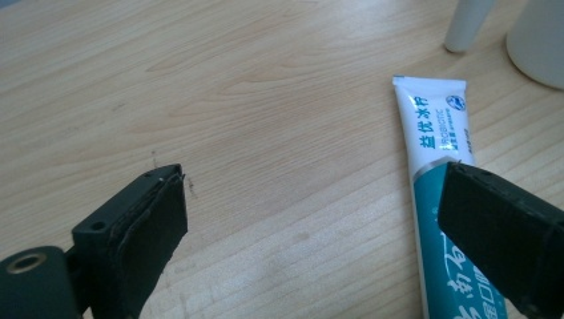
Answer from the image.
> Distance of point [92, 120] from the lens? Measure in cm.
Roughly 22.7 cm.
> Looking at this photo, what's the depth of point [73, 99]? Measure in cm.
I'd estimate 24.0 cm.
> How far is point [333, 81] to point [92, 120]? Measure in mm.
Roughly 190 mm.
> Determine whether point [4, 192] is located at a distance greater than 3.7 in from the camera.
Yes.
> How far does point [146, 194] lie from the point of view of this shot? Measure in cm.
Somewhere near 7.4 cm.
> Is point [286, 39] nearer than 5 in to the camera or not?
No.
